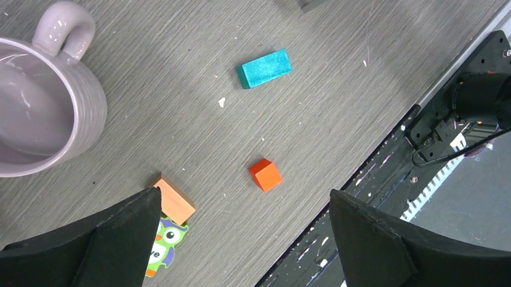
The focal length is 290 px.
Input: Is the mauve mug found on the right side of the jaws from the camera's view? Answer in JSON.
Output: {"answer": false}
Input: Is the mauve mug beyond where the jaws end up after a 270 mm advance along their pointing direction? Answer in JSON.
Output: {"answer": false}
